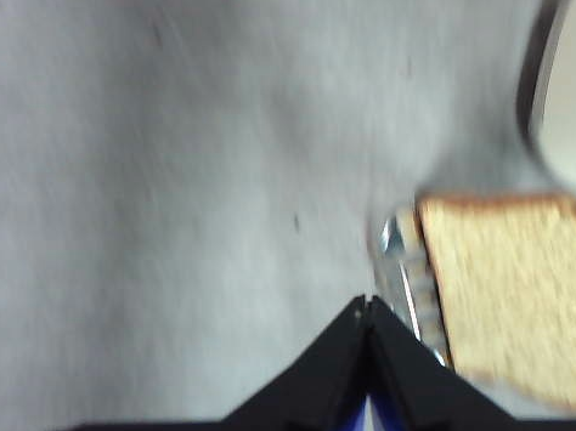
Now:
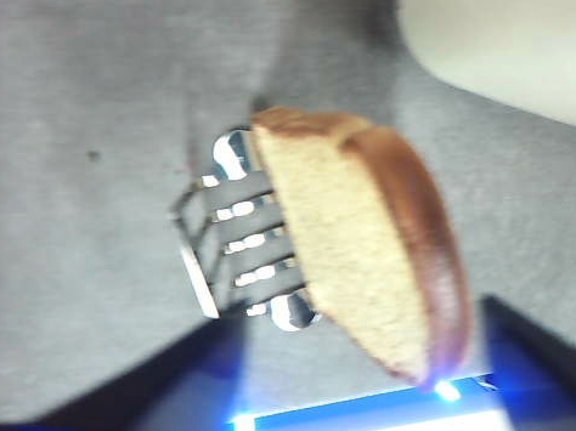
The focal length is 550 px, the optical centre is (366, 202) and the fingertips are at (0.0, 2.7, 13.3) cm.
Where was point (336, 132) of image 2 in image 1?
[565, 198]
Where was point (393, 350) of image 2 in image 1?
out of view
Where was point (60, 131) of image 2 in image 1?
[276, 201]
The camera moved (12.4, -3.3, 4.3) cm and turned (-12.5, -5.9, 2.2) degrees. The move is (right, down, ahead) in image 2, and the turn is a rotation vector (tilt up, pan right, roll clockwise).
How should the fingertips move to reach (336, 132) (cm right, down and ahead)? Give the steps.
In image 1: (565, 198)
Lens distortion: small
Without the rotation = (565, 198) rotated by (12.5, 5.9, -2.2) degrees = (636, 63)
Disparity in x = 636 - 336 = 300 px
Pixels from centre = 636 - 366 = 270 px
Depth = (focal length · move right - pixels from centre · move ahead) / disparity = (550 · 12.4 - 270 · 4.3) / 300 = (6820 - 1161) / 300 = 5659 / 300 = 18.9 cm
Right of the camera = (x - centre x) · depth / focal length = (336 - 366) · 18.9 / 550 = -1.0 cm
Down from the camera = (y - centre y) · depth / focal length = (132 - 202) · 18.9 / 550 = -2.4 cm
From the fingertips = (right, down, depth) - fingertips = (-1.0, -2.4, 18.9) - (0.0, 2.7, 13.3) = (-1.0, -5.1, 5.6) cm
Between the fingers? no
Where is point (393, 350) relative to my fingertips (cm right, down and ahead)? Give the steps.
In image 1: out of view, so can't triangulate
Estimated depth ≈ 21.3 cm
Right of the camera = (x - centre x) · depth / focal length = (393 - 366) · 21.3 / 550 = 1.0 cm
Down from the camera = (y - centre y) · depth / focal length = (350 - 202) · 21.3 / 550 = 5.7 cm
From the fingertips = (right, down, depth) - fingertips = (1.0, 5.7, 21.3) - (0.0, 2.7, 13.3) = (1.0, 3.0, 8.0) cm
Between the fingers? no
